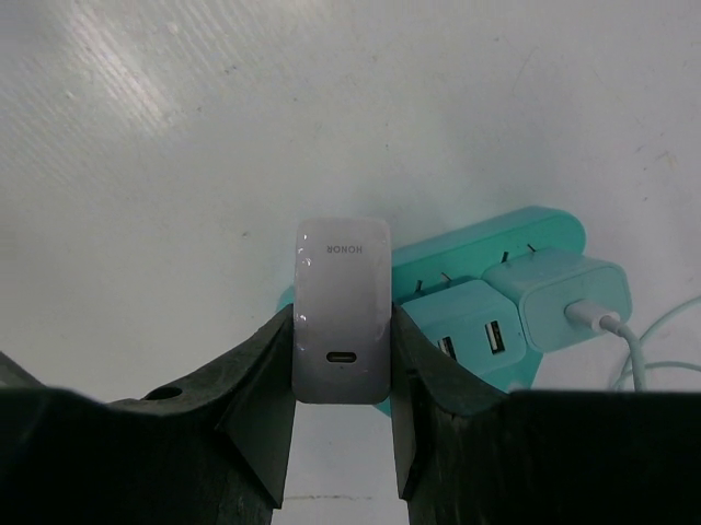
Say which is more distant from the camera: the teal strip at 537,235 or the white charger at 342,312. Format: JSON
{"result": "teal strip"}
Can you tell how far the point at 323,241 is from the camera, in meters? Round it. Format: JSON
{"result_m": 0.13}
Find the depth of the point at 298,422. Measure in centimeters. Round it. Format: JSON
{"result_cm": 25}
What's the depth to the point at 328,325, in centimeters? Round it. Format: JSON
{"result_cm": 13}
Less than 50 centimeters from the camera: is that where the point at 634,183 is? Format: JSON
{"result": true}
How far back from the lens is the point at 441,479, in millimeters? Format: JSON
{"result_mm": 61}
